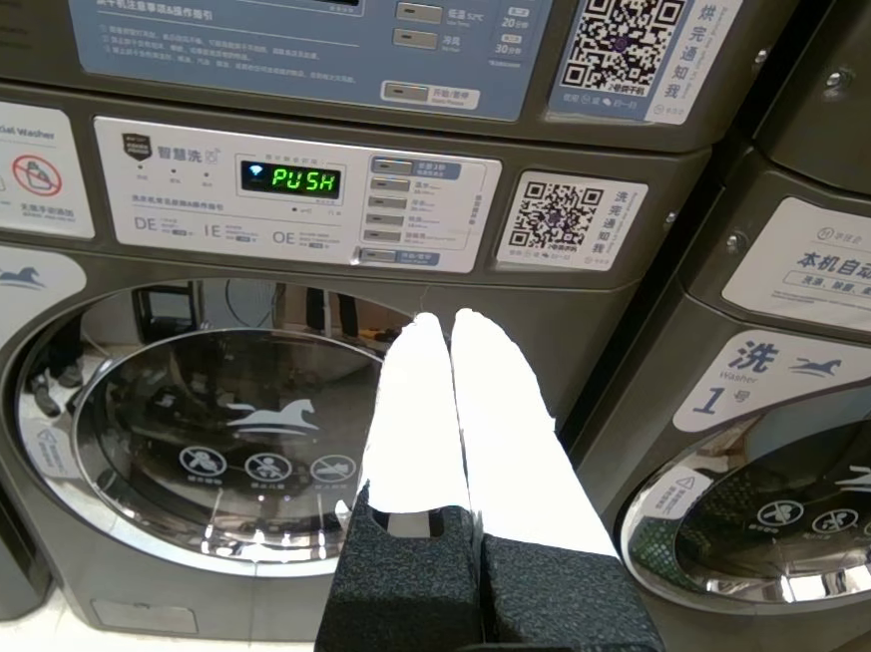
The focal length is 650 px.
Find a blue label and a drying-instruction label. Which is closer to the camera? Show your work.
Blue label: at (425, 56), depth ≈ 40.0 cm
Drying-instruction label: at (842, 270), depth ≈ 51.9 cm
Compare the depths: 40.0 < 51.9
Answer: blue label
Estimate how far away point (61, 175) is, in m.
0.458
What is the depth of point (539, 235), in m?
0.520
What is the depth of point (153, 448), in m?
0.726
